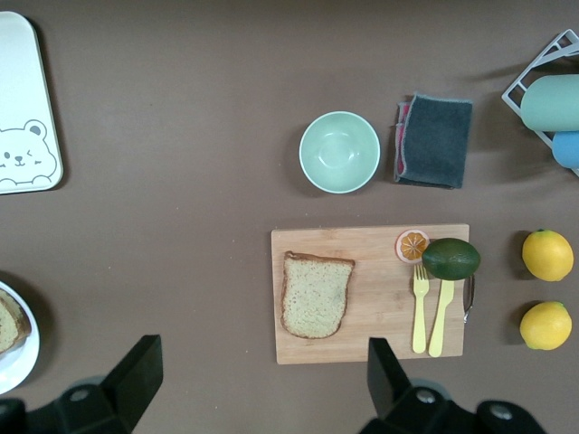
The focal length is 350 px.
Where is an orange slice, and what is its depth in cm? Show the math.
Location: (412, 241)
Edge pixels: (403, 260), (418, 230)
Apparent size = √((418 - 403)² + (260 - 230)²) = 34 px
Physical size ≈ 5.5 cm
Distance = focal length × physical size / apparent size = 350 × 5.5 / 34 = 56.6 cm
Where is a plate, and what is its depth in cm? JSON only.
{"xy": [16, 362], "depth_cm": 58.8}
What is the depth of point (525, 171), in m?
0.58
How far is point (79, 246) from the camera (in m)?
0.59
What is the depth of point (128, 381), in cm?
11.7
